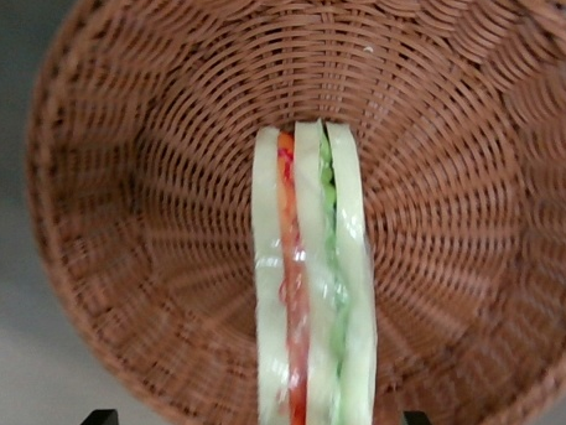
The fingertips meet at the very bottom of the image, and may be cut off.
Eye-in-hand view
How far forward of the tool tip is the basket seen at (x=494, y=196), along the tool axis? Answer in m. around 0.093m
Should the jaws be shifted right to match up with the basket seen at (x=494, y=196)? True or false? true
